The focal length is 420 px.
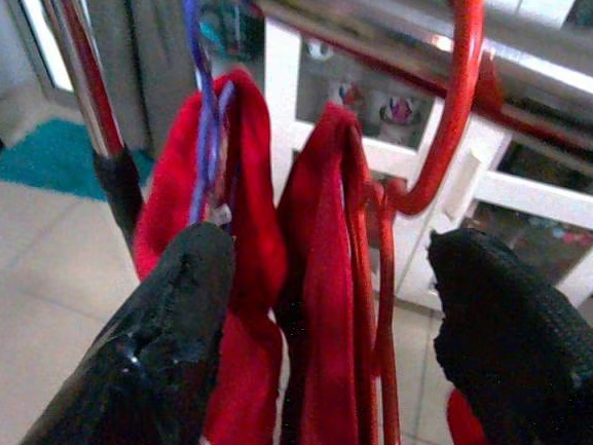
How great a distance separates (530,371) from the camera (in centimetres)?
6.6

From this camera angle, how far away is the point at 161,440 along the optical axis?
6.2 cm

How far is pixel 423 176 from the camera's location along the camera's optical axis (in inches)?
4.00

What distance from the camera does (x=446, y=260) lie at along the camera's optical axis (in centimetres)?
9.4

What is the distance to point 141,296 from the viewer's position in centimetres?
7.0

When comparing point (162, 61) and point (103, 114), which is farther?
point (162, 61)

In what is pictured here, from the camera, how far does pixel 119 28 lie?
1.018 meters

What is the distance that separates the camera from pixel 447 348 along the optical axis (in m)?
0.090

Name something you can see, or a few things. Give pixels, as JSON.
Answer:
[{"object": "red hanger", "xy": [452, 117]}]

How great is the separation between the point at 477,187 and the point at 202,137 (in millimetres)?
683

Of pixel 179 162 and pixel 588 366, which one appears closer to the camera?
pixel 588 366

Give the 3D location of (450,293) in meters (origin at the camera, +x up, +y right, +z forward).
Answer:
(-0.016, 0.035, 0.092)

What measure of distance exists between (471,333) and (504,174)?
747mm

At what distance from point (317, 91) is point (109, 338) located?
2.580ft

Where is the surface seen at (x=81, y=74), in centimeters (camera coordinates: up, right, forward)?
(9.7, -14.1, 27.0)

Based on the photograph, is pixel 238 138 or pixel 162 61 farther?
pixel 162 61

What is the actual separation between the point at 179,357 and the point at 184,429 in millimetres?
12

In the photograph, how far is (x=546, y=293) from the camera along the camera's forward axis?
6.9 centimetres
